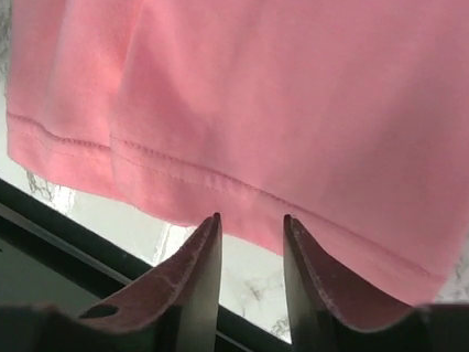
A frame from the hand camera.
The pink cloth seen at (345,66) is located 63 mm from the end effector's fingertips.
